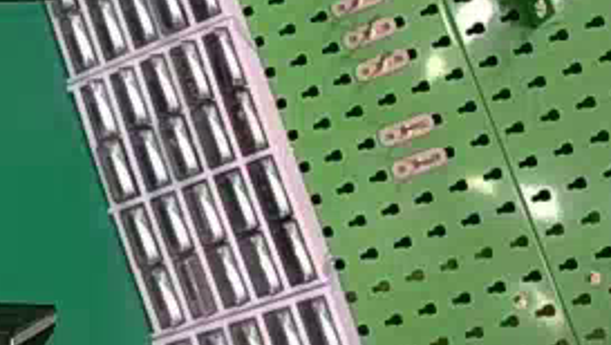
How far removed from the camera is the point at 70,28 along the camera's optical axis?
58.2 centimetres

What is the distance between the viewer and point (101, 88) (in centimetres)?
57.7

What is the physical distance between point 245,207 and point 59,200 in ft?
0.66

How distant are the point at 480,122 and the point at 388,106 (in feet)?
0.42

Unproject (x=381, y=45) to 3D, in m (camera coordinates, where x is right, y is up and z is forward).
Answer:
(0.109, 0.183, 0.696)

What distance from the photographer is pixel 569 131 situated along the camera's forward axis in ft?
2.22

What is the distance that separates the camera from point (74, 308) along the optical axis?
47.4cm

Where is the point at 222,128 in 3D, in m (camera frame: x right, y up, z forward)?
(-0.098, 0.052, 0.563)

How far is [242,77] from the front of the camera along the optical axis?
55.9 cm

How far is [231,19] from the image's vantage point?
0.56 meters

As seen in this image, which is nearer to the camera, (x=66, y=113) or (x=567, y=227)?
(x=66, y=113)

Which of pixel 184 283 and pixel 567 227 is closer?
pixel 184 283

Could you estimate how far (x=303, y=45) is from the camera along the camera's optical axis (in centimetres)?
70.9

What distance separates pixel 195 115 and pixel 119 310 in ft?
0.78

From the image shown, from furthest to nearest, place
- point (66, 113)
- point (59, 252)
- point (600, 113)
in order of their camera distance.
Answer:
1. point (600, 113)
2. point (66, 113)
3. point (59, 252)

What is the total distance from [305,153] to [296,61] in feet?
0.45

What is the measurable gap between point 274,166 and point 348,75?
0.22 m

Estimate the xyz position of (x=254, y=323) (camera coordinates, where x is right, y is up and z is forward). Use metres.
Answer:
(-0.060, -0.174, 0.562)

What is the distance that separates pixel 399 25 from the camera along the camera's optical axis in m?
0.70

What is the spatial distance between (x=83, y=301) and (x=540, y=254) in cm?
58.4

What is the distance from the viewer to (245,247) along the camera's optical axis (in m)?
0.57

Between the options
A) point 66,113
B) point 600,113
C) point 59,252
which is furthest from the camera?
point 600,113

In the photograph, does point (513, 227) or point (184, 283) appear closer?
point (184, 283)
